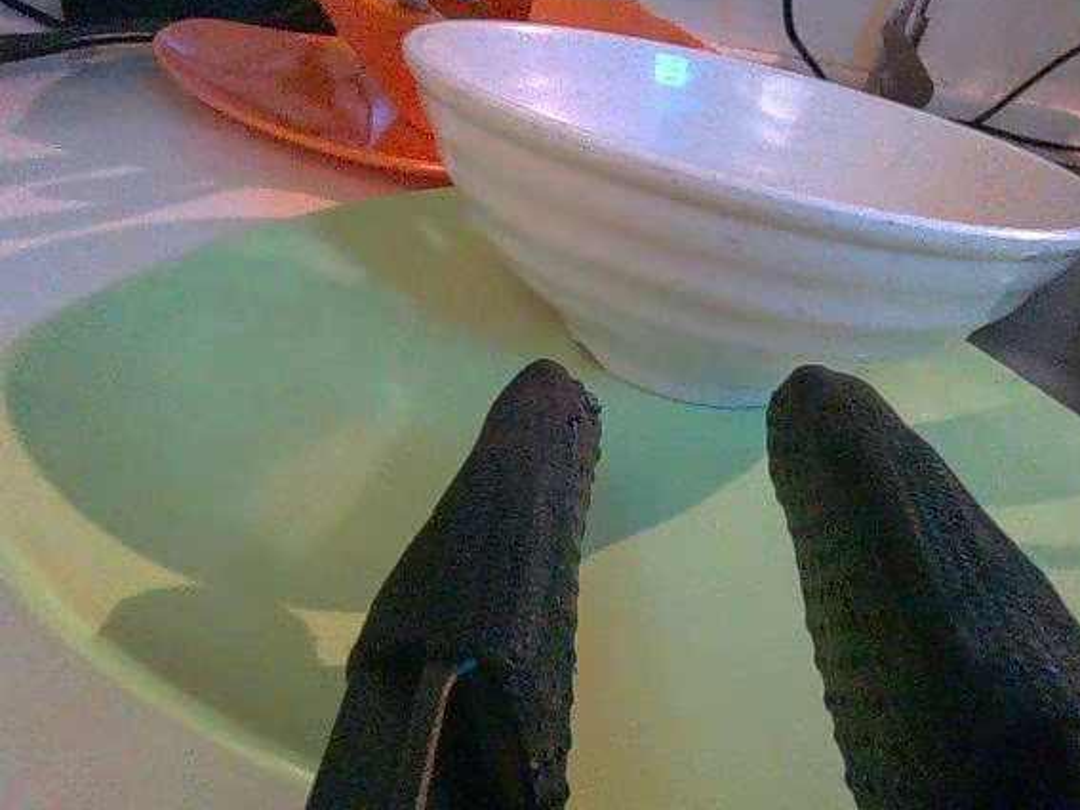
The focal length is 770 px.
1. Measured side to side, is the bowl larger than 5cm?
Yep
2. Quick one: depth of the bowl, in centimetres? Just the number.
11.6
